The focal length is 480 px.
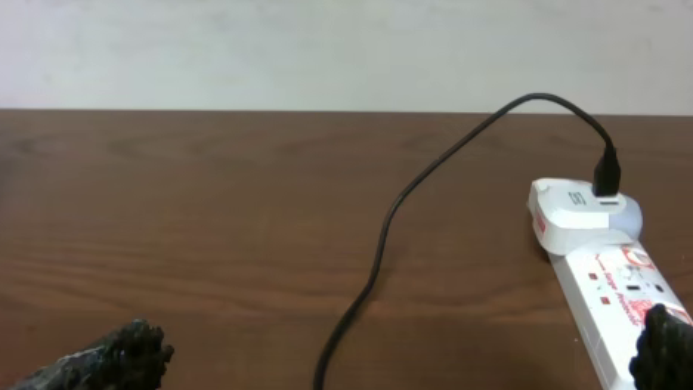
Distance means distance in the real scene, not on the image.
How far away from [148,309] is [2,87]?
49.5 cm

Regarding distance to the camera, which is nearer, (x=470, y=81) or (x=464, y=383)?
(x=464, y=383)

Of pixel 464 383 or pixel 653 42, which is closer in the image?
pixel 464 383

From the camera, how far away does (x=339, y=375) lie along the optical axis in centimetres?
28.4

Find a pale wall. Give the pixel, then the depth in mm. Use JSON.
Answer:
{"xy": [392, 12], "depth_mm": 554}

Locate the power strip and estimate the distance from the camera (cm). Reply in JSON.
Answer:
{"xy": [606, 294], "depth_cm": 27.4}

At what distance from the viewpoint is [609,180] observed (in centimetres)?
31.5

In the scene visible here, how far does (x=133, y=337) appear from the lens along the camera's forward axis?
0.093 m

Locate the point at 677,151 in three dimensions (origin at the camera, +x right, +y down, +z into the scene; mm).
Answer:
(353, -46, 479)

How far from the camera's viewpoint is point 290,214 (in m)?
0.428

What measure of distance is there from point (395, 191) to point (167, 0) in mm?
362

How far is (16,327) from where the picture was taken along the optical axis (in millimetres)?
338

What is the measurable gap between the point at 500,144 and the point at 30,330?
444 millimetres

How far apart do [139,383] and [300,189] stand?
37.3cm

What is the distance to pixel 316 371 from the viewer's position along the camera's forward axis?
0.287m

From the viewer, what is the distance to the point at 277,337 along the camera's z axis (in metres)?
0.313

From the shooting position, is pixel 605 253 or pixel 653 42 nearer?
pixel 605 253

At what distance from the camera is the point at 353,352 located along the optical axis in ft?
0.977

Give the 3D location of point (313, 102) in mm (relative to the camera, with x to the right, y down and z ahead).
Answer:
(-40, -120, 624)
